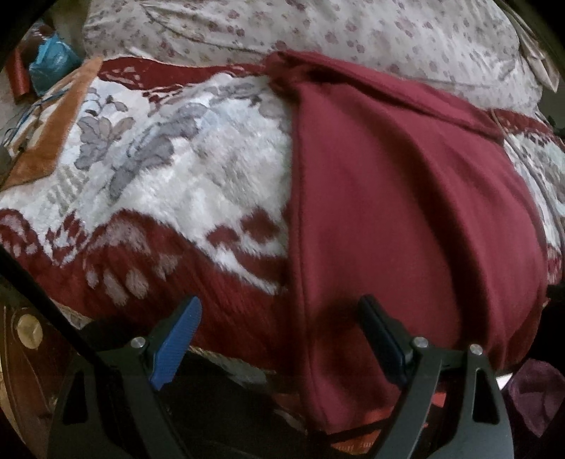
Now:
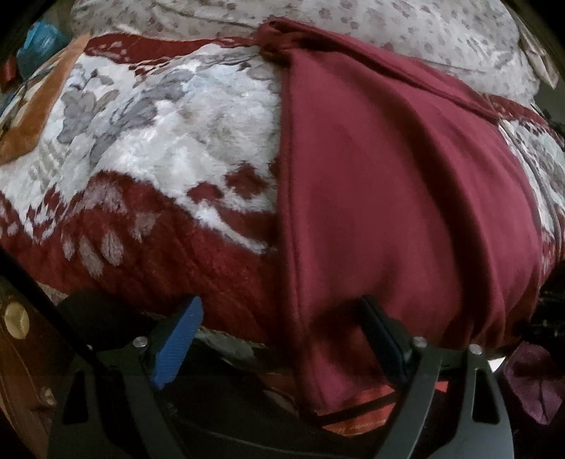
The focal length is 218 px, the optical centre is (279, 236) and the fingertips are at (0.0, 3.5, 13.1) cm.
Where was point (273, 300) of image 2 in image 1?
[284, 334]
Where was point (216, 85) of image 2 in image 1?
[229, 123]
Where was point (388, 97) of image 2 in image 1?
[393, 131]
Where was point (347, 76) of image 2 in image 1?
[353, 110]
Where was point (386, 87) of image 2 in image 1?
[391, 120]
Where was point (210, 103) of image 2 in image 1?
[224, 143]
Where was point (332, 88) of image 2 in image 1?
[339, 126]
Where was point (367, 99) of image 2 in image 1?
[373, 135]
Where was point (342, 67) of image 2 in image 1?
[348, 101]
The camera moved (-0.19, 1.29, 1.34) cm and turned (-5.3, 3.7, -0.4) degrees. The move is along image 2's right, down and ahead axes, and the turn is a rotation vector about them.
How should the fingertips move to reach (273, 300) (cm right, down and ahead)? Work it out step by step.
Match in image 1: (284, 334)
Lens distortion: too large to triangulate
Estimated depth ≈ 10.8 cm
Right of the camera = (x - centre x) · depth / focal length = (273 - 279) · 10.8 / 218 = -0.3 cm
Down from the camera = (y - centre y) · depth / focal length = (300 - 236) · 10.8 / 218 = 3.2 cm
Offset = (right, down, depth) - fingertips = (-0.3, 3.2, 10.8) - (0.0, 3.5, 13.1) = (-0.3, -0.3, -2.3) cm
Between the fingers? yes
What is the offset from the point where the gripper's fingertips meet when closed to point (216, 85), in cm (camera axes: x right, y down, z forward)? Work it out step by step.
Match in image 1: (229, 123)
Lens distortion: too large to triangulate
Estimated depth ≈ 16.3 cm
Right of the camera ≈ -5.9 cm
Down from the camera ≈ -14.3 cm
Offset = (right, down, depth) - fingertips = (-5.9, -14.3, 16.3) - (0.0, 3.5, 13.1) = (-5.9, -17.8, 3.2) cm
Between the fingers? no
